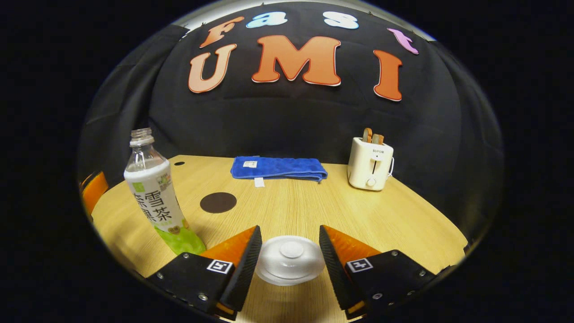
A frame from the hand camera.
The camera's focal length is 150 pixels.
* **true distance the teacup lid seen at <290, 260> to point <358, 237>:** 0.19 m
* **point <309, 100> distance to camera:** 0.59 m
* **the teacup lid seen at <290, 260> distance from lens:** 0.12 m
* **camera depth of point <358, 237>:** 0.23 m
